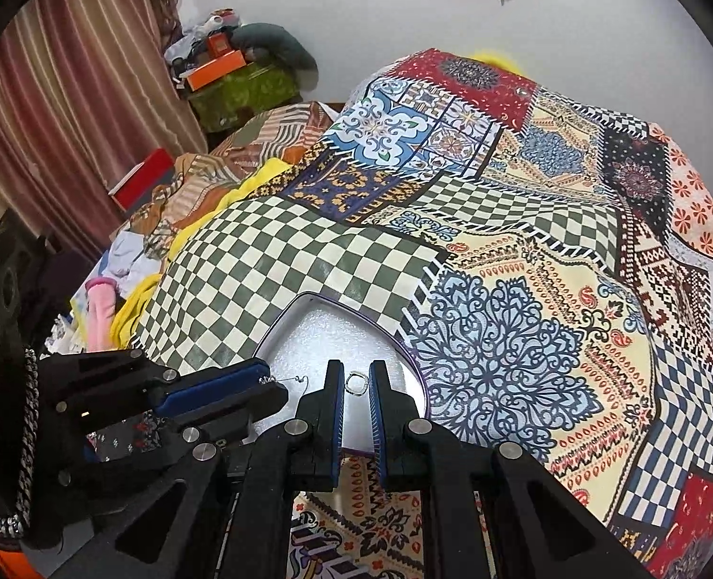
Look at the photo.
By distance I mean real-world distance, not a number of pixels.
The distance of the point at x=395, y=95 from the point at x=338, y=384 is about 42cm.
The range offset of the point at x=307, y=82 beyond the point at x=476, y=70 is 93cm.
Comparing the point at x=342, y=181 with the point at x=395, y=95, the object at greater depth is the point at x=395, y=95.
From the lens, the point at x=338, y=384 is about 10cm away.
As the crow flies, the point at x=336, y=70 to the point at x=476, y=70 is 111cm.
